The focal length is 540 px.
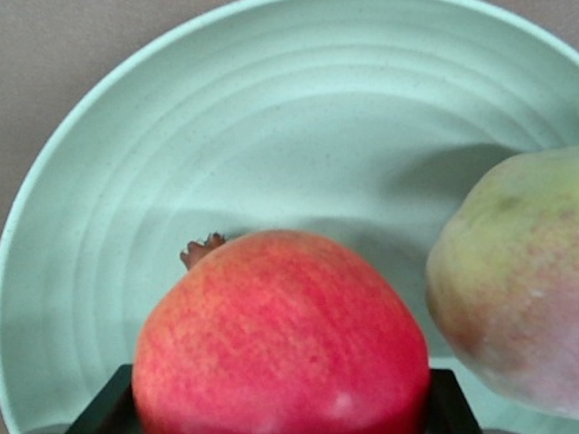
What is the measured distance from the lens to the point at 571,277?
12.9cm

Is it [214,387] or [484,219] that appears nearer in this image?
[214,387]

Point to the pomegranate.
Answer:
[283, 361]

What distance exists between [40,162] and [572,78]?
0.528ft

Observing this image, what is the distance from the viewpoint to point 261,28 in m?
0.157

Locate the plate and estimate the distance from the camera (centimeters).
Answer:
(297, 91), 17.1 centimeters

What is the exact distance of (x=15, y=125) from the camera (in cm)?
18.1

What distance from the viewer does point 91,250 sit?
0.180 metres

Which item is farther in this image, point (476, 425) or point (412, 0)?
point (412, 0)

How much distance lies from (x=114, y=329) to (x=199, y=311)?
7.2cm

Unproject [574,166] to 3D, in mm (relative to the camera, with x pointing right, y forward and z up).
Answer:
(79, 142, 14)

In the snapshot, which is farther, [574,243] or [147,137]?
[147,137]

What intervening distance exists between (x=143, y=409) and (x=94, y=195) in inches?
2.79

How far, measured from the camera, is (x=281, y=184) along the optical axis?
0.181 meters

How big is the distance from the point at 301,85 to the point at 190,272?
2.72 inches

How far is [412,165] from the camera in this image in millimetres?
180

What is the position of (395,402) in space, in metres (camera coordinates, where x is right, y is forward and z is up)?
(0.025, 0.128, -0.044)

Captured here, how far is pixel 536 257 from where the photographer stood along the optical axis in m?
0.134

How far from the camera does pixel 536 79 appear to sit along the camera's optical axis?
160 millimetres
